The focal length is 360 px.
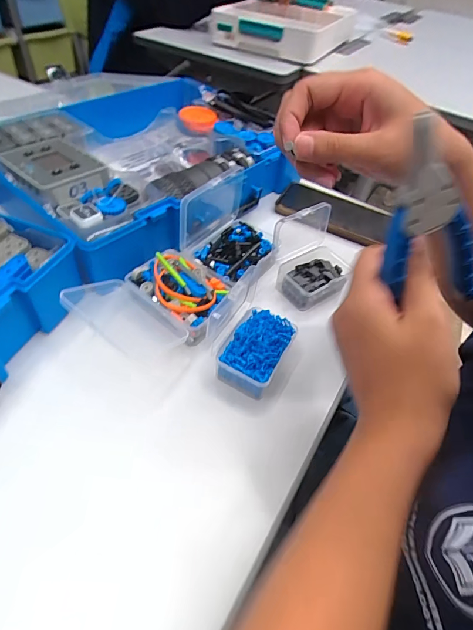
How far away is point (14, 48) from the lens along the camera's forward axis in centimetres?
156.4

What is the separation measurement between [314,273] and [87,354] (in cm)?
24.1

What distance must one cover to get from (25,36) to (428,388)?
6.852 feet

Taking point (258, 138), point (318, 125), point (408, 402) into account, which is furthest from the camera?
point (258, 138)

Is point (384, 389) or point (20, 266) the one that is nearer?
point (384, 389)

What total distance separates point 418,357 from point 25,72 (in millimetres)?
2272

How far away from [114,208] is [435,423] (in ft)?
1.030

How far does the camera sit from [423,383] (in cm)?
19.8

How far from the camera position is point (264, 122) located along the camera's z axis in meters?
0.489

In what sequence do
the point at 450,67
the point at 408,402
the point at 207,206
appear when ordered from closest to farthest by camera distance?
the point at 408,402 < the point at 207,206 < the point at 450,67

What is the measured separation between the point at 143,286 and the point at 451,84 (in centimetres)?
140.6

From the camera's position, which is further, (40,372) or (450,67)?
(450,67)

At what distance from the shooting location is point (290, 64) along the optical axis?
929mm

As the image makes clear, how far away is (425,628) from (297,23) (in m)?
1.048

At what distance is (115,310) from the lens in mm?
346

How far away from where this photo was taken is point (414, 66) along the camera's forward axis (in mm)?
1099

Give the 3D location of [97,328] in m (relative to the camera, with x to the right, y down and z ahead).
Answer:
(-0.127, 0.013, 0.329)

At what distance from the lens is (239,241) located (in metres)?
0.401

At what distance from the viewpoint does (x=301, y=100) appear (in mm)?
231

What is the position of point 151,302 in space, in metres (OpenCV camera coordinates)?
(-0.079, -0.012, 0.334)

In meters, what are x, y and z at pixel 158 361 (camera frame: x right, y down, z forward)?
(-0.070, 0.041, 0.322)

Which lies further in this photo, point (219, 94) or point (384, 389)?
point (219, 94)

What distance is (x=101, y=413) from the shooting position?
28.8 centimetres
